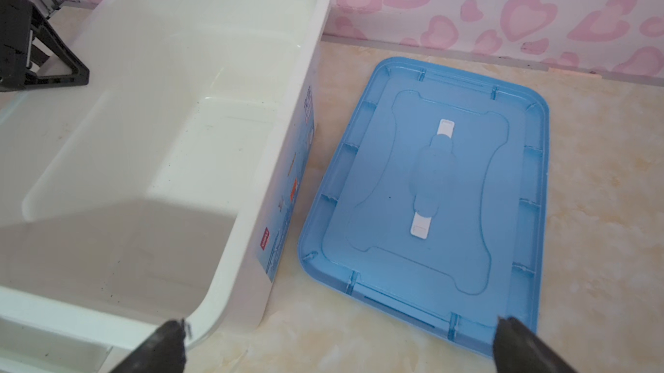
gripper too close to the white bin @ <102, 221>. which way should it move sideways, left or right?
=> right
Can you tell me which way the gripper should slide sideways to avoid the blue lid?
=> left
